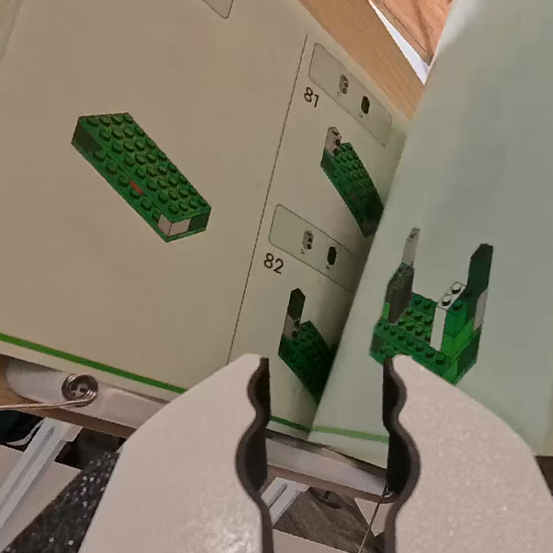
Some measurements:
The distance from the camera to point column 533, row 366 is 0.13 meters.
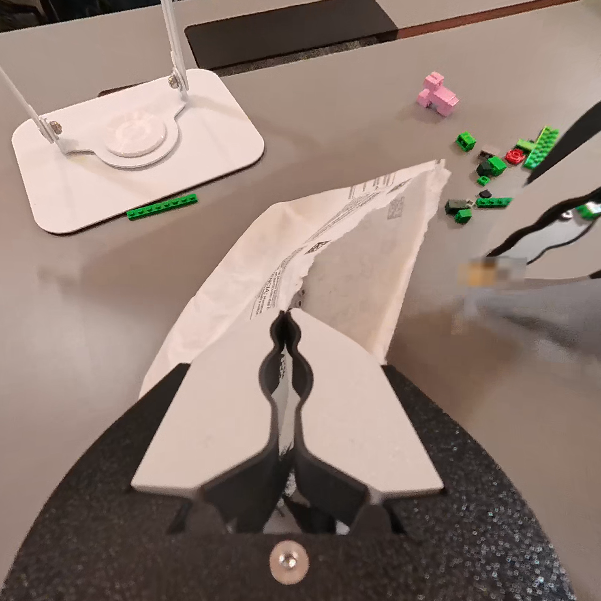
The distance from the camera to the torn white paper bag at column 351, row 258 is 0.16 meters.
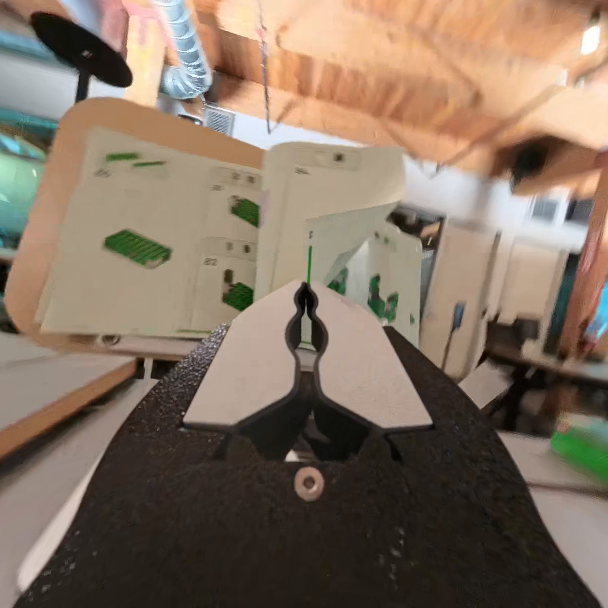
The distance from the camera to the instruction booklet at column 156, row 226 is 0.23 meters.
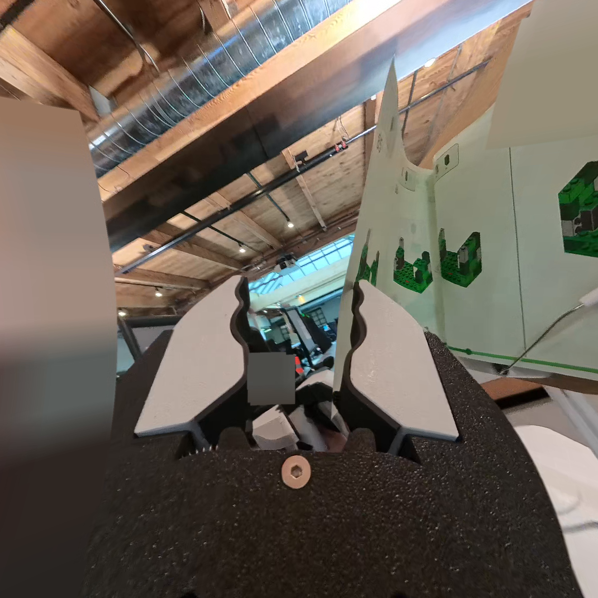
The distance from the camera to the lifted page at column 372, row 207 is 0.16 meters.
